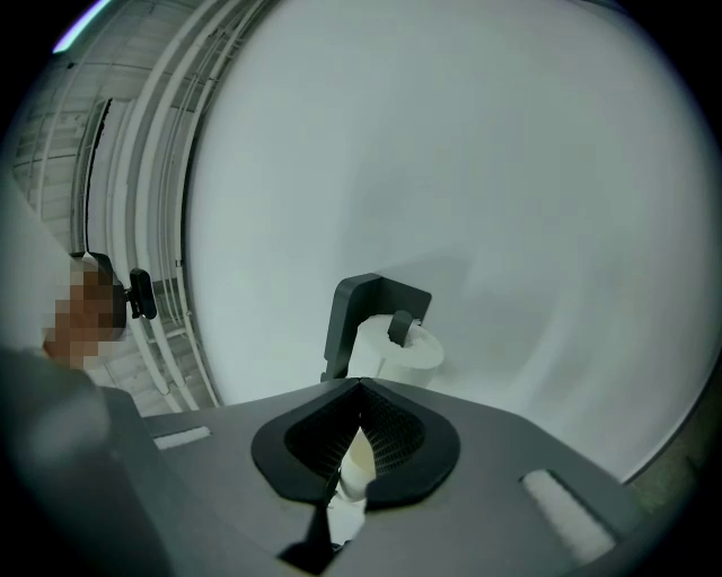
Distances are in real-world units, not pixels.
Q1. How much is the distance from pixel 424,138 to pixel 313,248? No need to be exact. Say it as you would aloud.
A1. Two hundred five millimetres

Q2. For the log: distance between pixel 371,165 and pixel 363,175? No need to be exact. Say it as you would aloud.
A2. Sixteen millimetres

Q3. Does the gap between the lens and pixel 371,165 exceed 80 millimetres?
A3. Yep

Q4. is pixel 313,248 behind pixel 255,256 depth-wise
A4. Nope

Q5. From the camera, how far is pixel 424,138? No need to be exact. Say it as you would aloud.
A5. One hundred forty-nine millimetres

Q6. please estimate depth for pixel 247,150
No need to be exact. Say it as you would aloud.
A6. Two hundred forty-one millimetres

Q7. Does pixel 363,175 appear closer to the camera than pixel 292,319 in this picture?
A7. Yep

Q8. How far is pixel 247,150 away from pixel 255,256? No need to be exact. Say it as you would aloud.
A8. Two hundred eighteen millimetres

